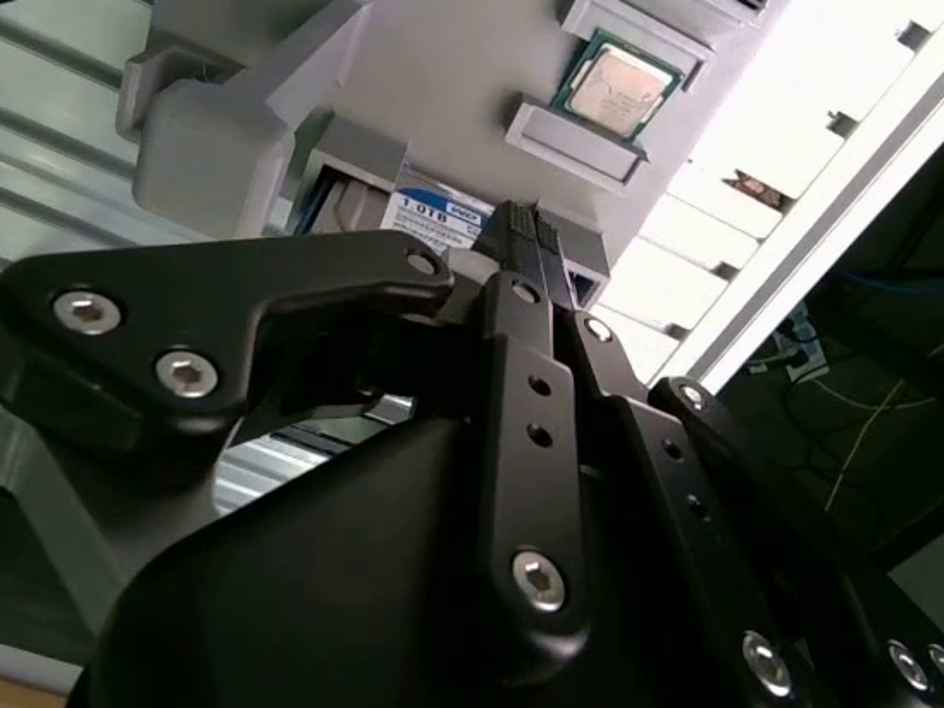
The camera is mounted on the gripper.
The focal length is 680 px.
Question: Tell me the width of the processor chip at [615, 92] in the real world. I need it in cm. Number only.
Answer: 3.6

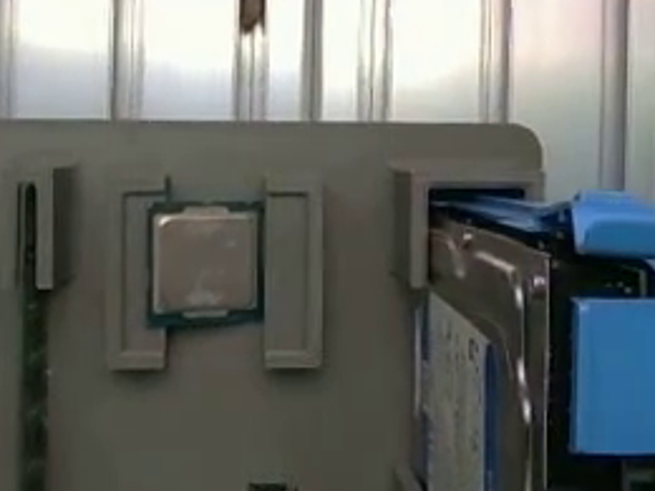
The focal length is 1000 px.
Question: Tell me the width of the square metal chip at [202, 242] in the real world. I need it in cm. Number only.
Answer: 3.3

